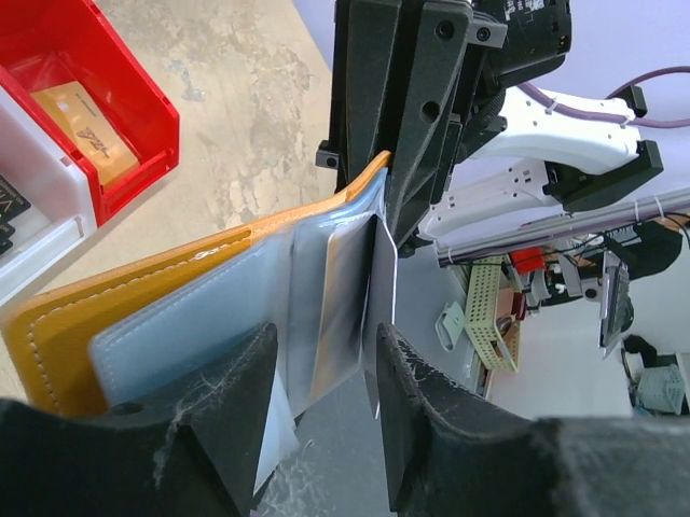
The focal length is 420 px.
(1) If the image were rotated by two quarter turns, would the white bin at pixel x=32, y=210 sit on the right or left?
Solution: Right
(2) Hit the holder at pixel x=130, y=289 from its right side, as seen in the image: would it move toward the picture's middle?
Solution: No
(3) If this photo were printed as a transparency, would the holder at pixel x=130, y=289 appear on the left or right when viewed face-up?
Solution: Left
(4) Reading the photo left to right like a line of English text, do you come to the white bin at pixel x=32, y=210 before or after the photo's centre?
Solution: Before
